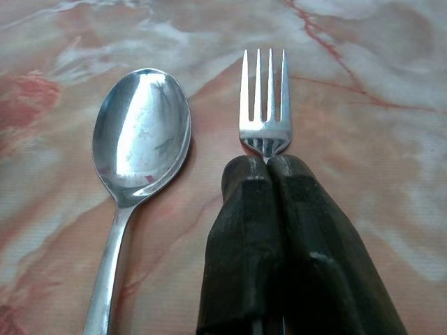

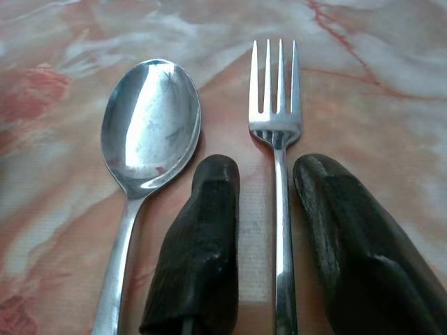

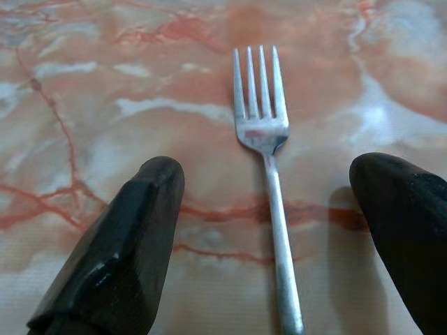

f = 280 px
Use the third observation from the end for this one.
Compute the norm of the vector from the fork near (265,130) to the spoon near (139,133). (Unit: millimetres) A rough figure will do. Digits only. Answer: 55
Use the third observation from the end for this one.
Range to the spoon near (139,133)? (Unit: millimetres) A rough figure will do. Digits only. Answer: 112
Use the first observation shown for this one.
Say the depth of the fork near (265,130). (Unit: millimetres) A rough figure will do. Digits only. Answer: 128
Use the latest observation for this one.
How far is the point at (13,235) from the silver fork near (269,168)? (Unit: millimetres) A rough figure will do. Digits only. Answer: 103
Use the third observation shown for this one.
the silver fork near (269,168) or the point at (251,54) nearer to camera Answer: silver fork near (269,168)
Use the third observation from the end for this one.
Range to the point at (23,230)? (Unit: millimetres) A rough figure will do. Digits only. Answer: 107
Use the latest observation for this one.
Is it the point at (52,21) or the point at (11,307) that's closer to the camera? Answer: point at (11,307)
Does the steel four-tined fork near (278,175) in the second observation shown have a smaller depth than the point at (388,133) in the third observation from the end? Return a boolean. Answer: true
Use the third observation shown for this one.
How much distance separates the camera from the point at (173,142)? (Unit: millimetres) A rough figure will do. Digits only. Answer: 129
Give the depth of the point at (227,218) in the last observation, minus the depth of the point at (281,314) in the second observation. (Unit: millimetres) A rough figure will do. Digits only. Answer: 27
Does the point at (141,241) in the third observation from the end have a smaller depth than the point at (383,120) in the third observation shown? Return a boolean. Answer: true
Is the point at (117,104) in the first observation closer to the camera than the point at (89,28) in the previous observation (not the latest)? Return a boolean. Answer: true
